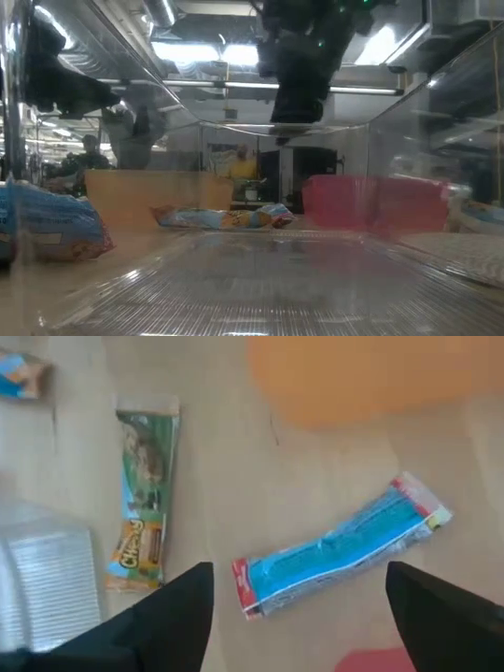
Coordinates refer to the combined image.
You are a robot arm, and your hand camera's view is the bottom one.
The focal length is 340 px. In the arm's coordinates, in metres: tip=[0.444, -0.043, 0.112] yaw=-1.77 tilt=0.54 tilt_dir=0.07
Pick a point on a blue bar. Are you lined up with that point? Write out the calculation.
Blue bar: pixel (341, 545)
Where the gripper would land: (311, 583)
Error right in the image ≈ 0.019 m
Error up in the image ≈ 0.022 m
Image right, in the arm's axes = (cos(yaw), sin(yaw)) = (cos(-1.77), sin(-1.77)) = (-0.198, -0.980)
Image up, in the arm's axes = (-sin(yaw), cos(yaw)) = (0.980, -0.198)
Move = error right * image right + error up * image up = 0.019 * (-0.198, -0.980) + 0.022 * (0.980, -0.198) = (0.018, -0.023) m
Target = tip + move = (0.444, -0.043) + (0.018, -0.023) = (0.462, -0.066) m
Distance to move = sqrt(0.018^2 + (-0.023)^2) = 0.029 m
Lined up (within 0.02 m)? 0.029 >= 0.02, so no
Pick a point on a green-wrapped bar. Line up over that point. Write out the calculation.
Green-wrapped bar: pixel (144, 497)
Where the gripper would land: (311, 583)
Error right in the image ≈ -0.109 m
Error up in the image ≈ 0.055 m
Image right, in the arm's axes = (cos(yaw), sin(yaw)) = (cos(-1.77), sin(-1.77)) = (-0.198, -0.980)
Image up, in the arm's axes = (-sin(yaw), cos(yaw)) = (0.980, -0.198)
Move = error right * image right + error up * image up = -0.109 * (-0.198, -0.980) + 0.055 * (0.980, -0.198) = (0.075, 0.096) m
Target = tip + move = (0.444, -0.043) + (0.075, 0.096) = (0.519, 0.053) m
Distance to move = sqrt(0.075^2 + 0.096^2) = 0.122 m
Already lined up (within 0.02 m)? 0.122 >= 0.02, so no
